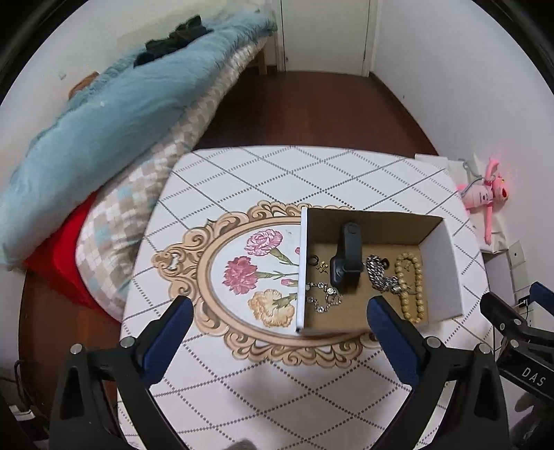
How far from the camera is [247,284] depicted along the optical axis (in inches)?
9.61

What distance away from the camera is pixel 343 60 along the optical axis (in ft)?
4.74

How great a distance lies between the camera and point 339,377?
187 millimetres

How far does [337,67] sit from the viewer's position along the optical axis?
1.53 meters

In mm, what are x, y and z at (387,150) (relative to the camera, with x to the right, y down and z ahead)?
(598, -469, 995)

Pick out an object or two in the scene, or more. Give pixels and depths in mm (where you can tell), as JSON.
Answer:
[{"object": "black watch", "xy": [348, 256], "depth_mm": 202}, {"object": "wooden bead bracelet", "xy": [412, 287]}, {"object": "teal blanket", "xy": [104, 132]}, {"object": "silver chain", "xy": [381, 277]}, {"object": "open cardboard box", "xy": [447, 273], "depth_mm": 181}, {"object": "white diamond-pattern table", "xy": [294, 173], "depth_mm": 325}]

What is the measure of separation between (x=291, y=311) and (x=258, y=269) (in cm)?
6.4

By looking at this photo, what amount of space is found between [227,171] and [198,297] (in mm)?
207

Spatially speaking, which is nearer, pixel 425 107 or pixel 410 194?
pixel 410 194

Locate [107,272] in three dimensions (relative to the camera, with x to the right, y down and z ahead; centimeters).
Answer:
(-27.2, 6.0, 25.4)

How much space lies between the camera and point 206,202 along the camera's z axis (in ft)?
1.01

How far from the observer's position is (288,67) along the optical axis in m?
1.59

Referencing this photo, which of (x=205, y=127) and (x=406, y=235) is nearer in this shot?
(x=406, y=235)

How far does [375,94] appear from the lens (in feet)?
4.46

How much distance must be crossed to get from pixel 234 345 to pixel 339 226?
0.18 m

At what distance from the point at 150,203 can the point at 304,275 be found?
0.33 m

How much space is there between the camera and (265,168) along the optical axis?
0.33 meters

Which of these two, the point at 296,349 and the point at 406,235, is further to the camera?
the point at 406,235
